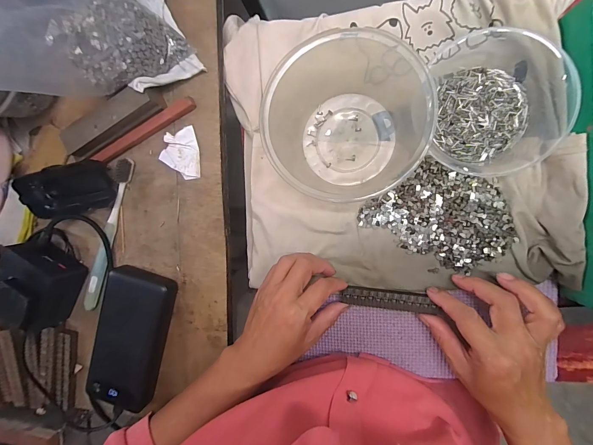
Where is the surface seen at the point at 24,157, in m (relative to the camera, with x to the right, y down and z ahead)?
(-0.330, -0.078, 0.363)

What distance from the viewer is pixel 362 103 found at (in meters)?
0.322

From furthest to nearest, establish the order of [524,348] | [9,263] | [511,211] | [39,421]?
[39,421] > [9,263] > [511,211] > [524,348]

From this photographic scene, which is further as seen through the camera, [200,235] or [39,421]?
[39,421]

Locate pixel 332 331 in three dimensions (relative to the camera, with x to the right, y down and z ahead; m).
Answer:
(0.041, 0.123, 0.338)

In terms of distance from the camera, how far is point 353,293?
0.320 meters

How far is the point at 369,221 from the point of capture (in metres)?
0.317

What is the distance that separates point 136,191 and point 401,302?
31.4cm

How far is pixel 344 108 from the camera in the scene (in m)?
0.325

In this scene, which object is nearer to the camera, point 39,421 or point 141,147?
point 141,147

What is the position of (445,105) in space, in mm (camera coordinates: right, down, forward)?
(144, -113, 290)

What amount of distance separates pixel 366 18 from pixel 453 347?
1.132 feet

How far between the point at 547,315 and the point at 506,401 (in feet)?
0.273

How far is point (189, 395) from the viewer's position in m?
0.304

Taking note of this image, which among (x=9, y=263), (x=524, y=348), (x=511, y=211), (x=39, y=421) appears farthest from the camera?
(x=39, y=421)

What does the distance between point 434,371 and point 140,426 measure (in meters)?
0.315

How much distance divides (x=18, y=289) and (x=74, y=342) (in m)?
0.097

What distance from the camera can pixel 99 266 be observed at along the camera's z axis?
13.53 inches

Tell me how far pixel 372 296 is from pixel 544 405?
172 millimetres

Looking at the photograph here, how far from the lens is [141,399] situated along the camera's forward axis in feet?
1.105

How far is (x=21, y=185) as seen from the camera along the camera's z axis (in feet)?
1.071

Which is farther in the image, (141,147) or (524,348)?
(141,147)

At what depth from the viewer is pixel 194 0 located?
0.311 m
